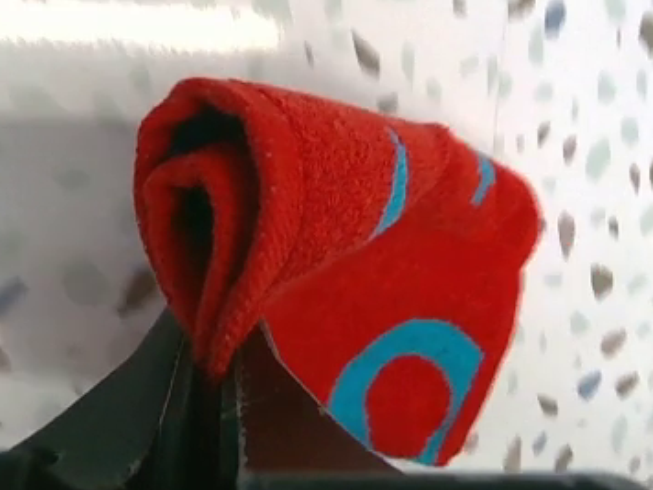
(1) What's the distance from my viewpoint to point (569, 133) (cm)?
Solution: It's roughly 35.1 centimeters from the lens.
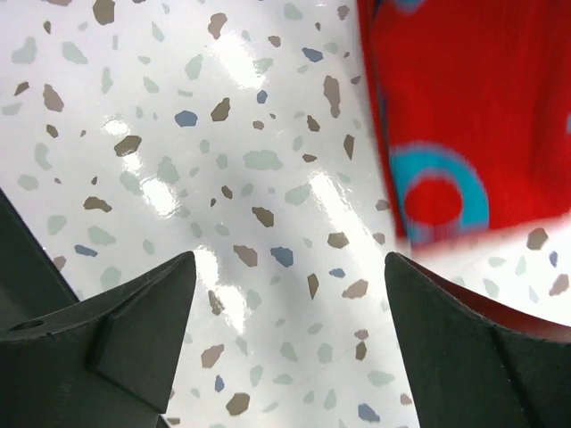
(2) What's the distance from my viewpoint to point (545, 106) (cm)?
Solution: It's roughly 25.1 centimeters from the lens.
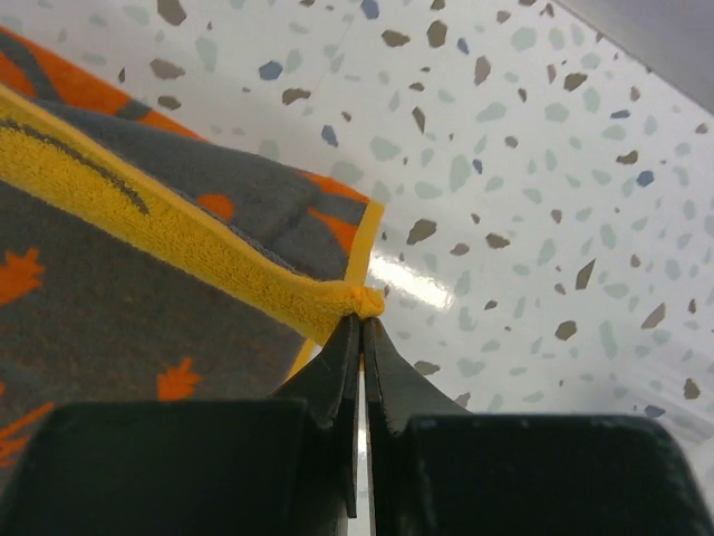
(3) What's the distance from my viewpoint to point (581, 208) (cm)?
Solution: It's roughly 33.7 centimeters from the lens.
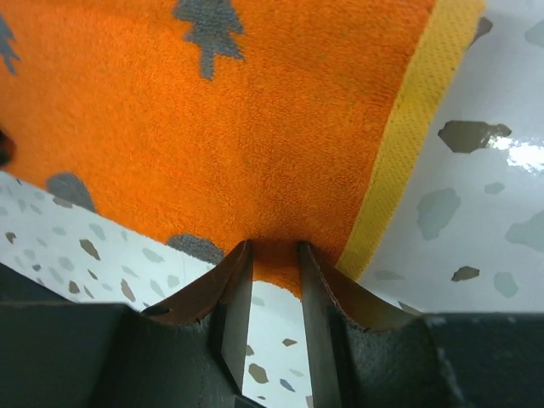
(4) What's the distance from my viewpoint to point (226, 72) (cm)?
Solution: It's roughly 11.8 centimeters from the lens.
